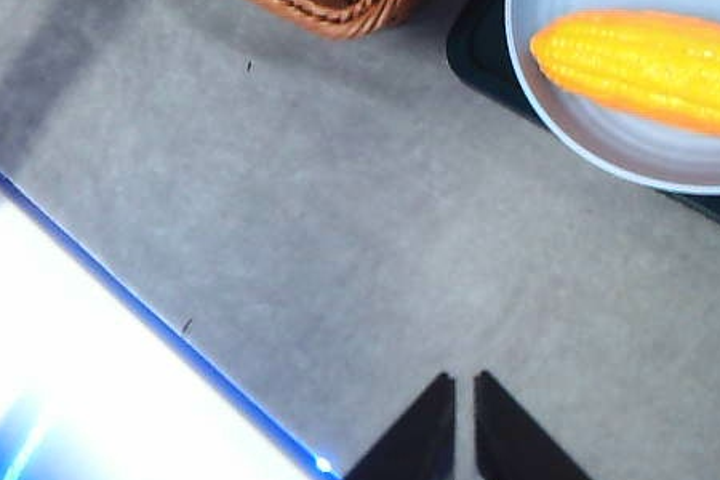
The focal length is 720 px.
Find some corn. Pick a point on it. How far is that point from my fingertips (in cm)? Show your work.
Where the fingertips would meet: at (466, 393), depth: about 12.3 cm
Corn: at (695, 74), depth: about 29.6 cm
Forward = object depth - fingertip depth = 29.6 - 12.3 = 17.3 cm
Right of the fingertips: about 9.5 cm
Down from the fingertips: about -8.9 cm
Total distance = sqrt(forward^2 + right^2 + down^2) = sqrt(17.3^2 + 9.5^2 + (-8.9)^2) = 21.7 cm
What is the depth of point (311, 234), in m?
0.40
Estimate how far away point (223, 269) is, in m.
0.41
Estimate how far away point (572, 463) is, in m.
0.09
